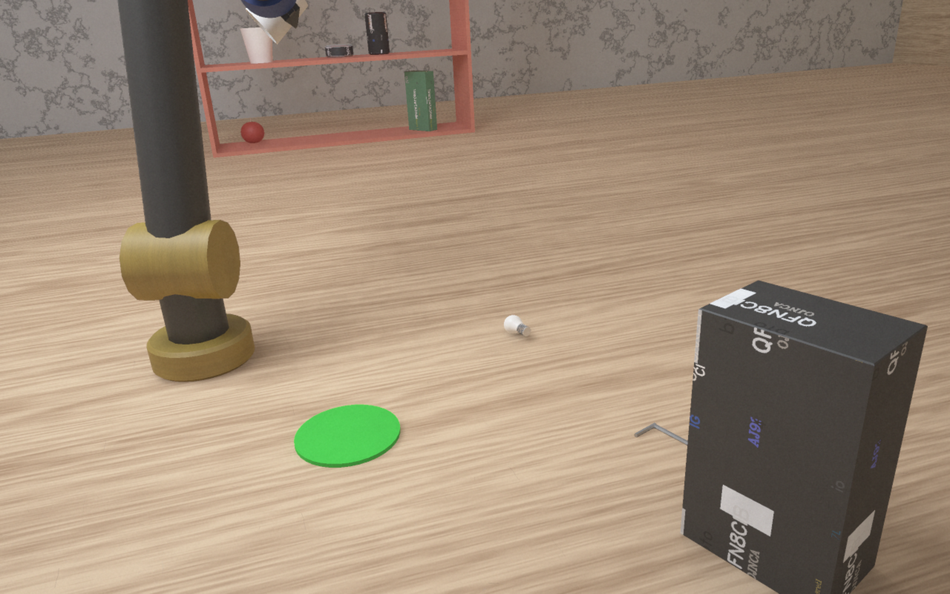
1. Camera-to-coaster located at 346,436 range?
61.1 cm
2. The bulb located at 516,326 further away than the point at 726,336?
yes
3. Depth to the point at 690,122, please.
216.4 cm
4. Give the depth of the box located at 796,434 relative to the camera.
38.8 cm
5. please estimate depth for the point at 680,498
51.8 cm
